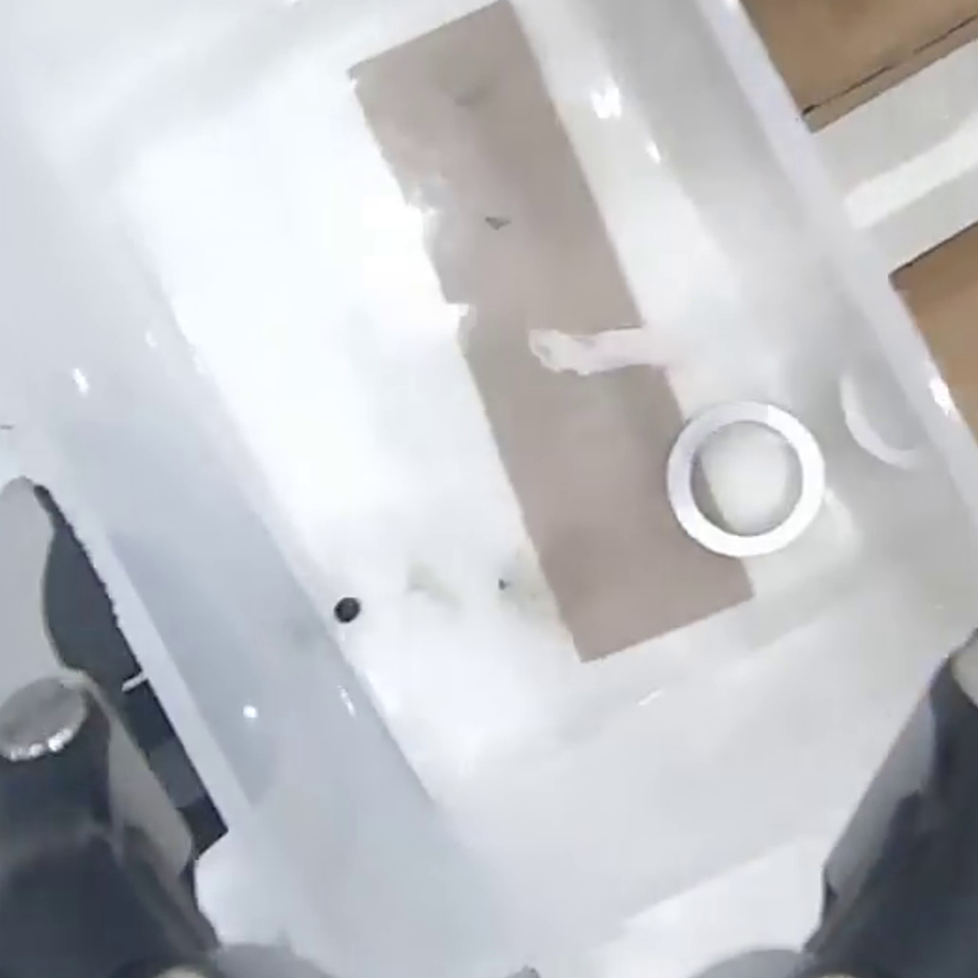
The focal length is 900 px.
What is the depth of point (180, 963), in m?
0.07
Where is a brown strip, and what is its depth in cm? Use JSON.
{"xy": [465, 124], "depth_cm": 29.6}
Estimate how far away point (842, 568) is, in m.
0.30
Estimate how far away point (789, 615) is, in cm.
29.9
